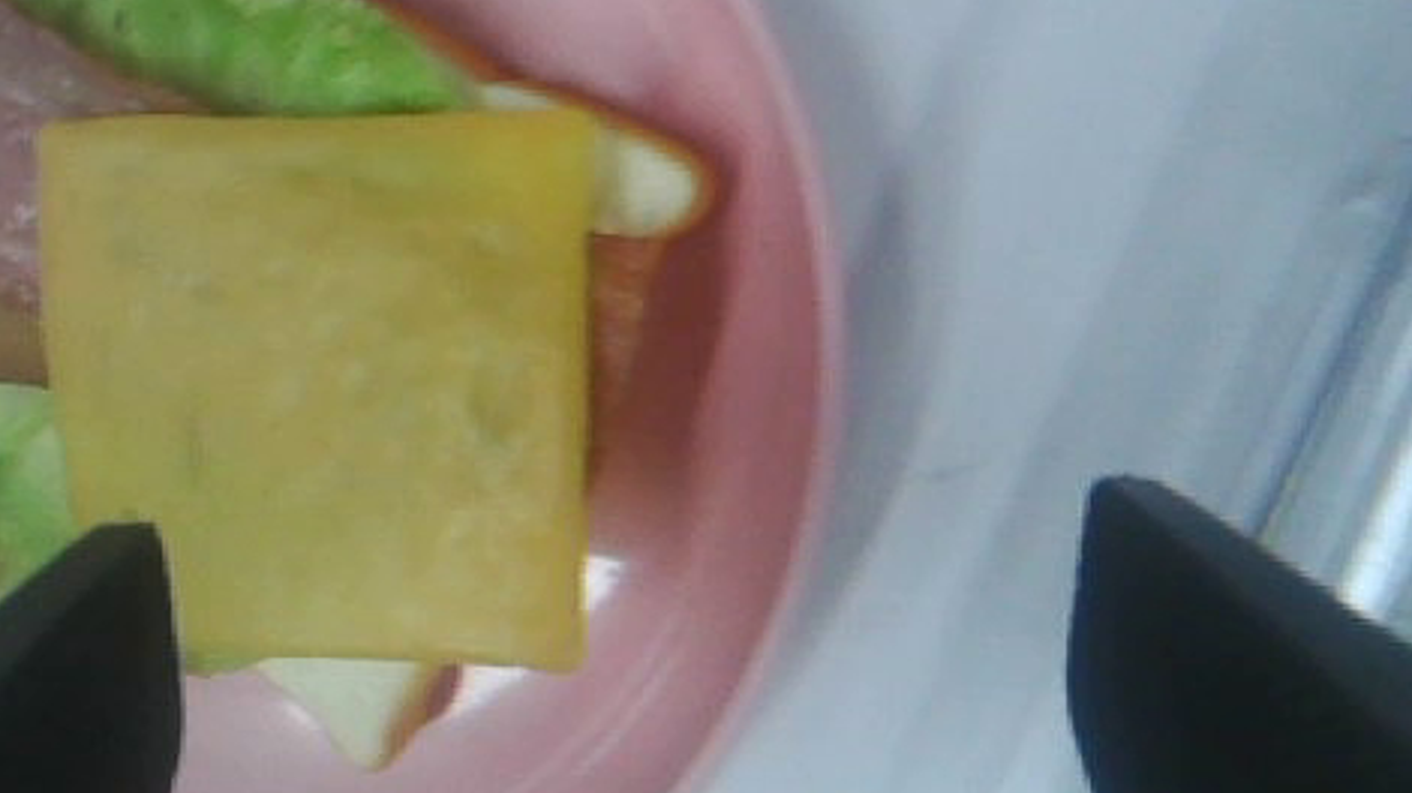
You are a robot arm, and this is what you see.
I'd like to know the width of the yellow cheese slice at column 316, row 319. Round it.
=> approx. 8 cm
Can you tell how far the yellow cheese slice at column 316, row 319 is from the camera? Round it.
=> approx. 22 cm
